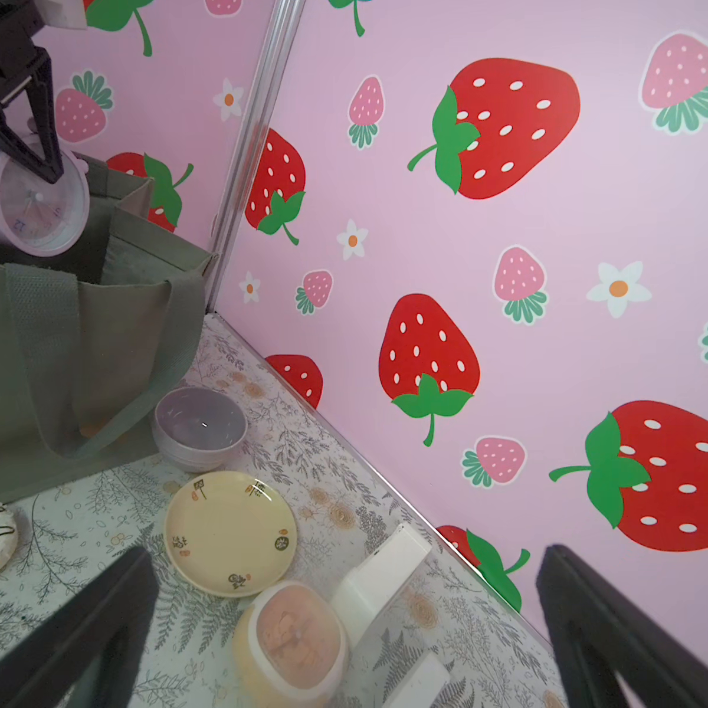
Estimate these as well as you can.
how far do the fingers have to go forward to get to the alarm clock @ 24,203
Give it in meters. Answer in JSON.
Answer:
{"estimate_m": 0.246}
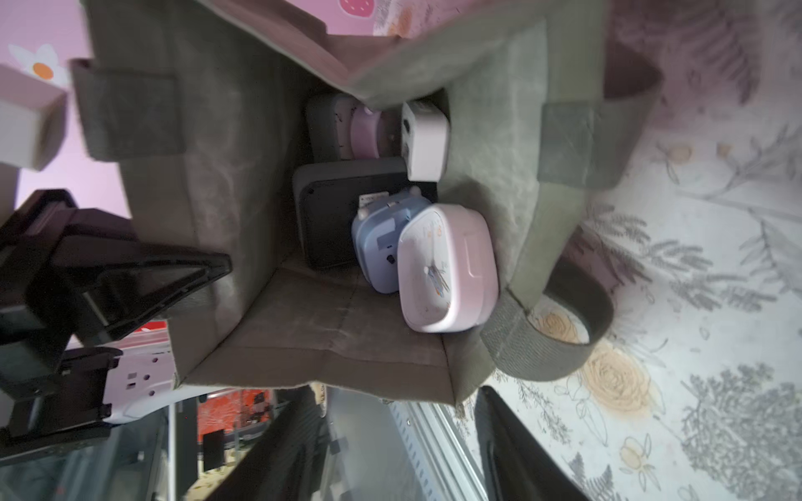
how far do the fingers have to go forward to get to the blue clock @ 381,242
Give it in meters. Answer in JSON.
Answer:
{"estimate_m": 0.172}
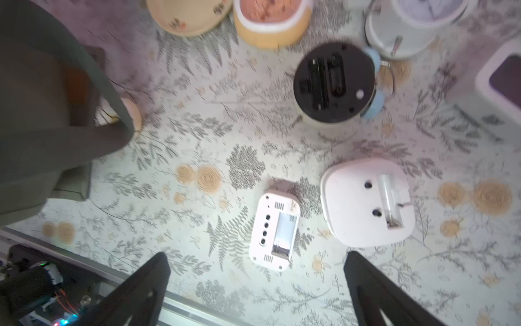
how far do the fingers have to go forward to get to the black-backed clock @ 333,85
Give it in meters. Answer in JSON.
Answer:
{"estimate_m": 0.152}
